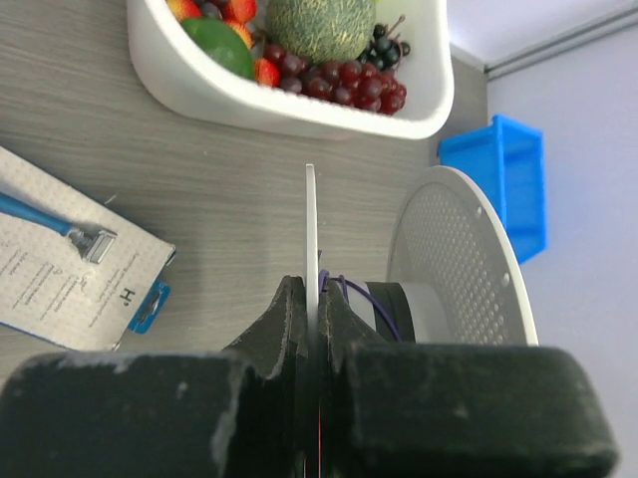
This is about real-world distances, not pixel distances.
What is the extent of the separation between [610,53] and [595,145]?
15.7cm

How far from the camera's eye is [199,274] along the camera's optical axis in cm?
40.8

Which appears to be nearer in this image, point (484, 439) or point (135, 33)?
point (484, 439)

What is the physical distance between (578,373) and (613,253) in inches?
30.37

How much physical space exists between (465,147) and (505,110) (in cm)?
25.7

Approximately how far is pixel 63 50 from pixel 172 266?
215 millimetres

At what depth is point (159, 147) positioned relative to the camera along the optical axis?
1.275 ft

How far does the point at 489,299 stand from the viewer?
0.476 feet

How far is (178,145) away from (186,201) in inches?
2.27

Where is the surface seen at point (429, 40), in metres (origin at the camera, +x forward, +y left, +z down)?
(0.463, -0.130, -0.240)

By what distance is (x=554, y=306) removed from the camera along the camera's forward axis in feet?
2.332

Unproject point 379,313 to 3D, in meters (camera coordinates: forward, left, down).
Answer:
(0.177, -0.027, 0.033)

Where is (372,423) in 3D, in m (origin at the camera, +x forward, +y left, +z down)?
(0.032, -0.004, 0.015)

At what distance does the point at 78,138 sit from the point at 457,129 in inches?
23.90

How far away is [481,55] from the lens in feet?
2.557

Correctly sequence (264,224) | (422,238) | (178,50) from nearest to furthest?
1. (422,238)
2. (178,50)
3. (264,224)

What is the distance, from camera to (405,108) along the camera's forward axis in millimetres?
460

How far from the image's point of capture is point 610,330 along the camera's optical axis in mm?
645

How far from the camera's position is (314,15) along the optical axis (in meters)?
0.386

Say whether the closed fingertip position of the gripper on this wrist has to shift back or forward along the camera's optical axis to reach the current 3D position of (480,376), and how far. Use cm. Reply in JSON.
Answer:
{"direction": "back", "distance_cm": 11.6}

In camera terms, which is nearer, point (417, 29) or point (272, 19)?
point (272, 19)

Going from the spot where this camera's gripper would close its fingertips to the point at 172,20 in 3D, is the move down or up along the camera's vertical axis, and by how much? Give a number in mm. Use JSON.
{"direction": "up", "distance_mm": 164}

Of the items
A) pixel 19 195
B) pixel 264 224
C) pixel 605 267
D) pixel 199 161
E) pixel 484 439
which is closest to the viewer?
pixel 484 439

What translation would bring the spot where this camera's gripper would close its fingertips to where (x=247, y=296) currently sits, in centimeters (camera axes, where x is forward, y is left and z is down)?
(29.1, 7.8, 4.4)

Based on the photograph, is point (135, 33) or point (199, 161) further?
point (199, 161)

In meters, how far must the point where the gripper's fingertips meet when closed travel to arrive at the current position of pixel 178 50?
0.204

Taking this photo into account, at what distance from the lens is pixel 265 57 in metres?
0.390
